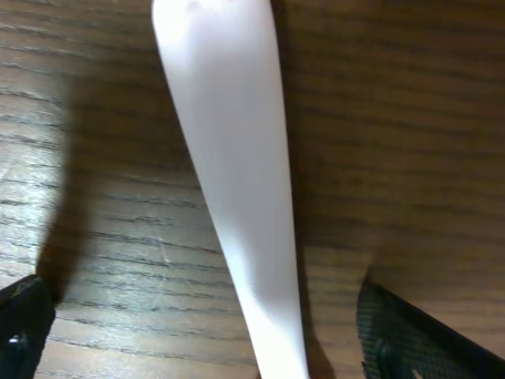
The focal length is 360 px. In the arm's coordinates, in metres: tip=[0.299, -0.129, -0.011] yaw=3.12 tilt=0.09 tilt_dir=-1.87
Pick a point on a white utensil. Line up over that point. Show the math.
White utensil: pixel (214, 20)
Spot straight below the gripper: (198, 303)
Error right in the image ≈ 0.002 m
Error up in the image ≈ 0.070 m
Image right, in the arm's axes = (cos(yaw), sin(yaw)) = (cos(3.12), sin(3.12)) = (-1.000, 0.022)
Image up, in the arm's axes = (-sin(yaw), cos(yaw)) = (-0.022, -1.000)
Move = error right × image right + error up × image up = 0.002 × (-1.000, 0.022) + 0.070 × (-0.022, -1.000) = (-0.004, -0.070) m
Goal = tip + move = (0.299, -0.129) + (-0.004, -0.070) = (0.295, -0.199) m
Length of the move = √((-0.004)² + (-0.070)²) = 0.070 m
Already lined up (within 0.02 m)? 0.070 ≥ 0.02, so no
